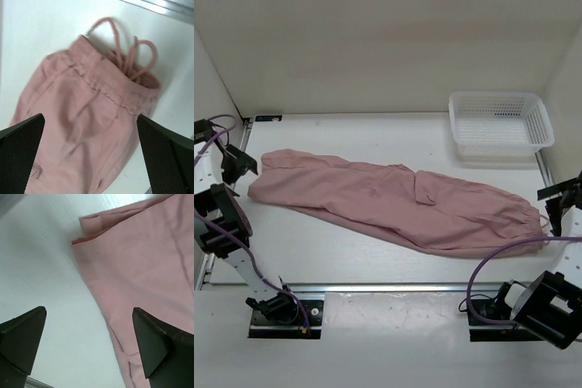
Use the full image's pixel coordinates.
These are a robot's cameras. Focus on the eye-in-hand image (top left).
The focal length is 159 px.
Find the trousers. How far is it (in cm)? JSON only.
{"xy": [80, 121], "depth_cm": 28.1}
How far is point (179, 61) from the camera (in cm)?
22.9
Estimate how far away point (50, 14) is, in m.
0.268
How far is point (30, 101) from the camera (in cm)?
32.1
